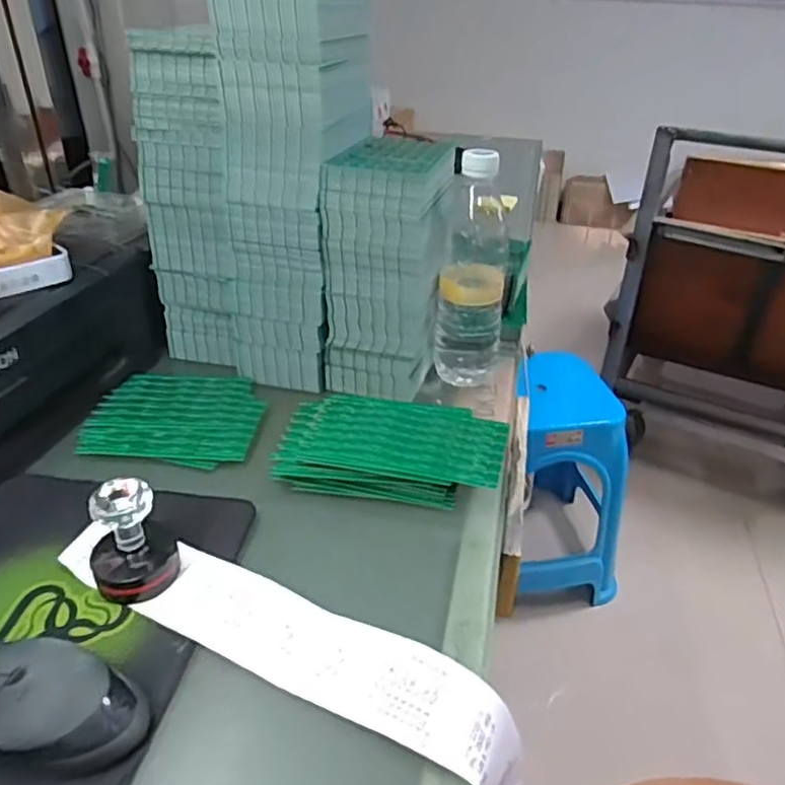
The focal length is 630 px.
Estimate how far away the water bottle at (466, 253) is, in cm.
62.0
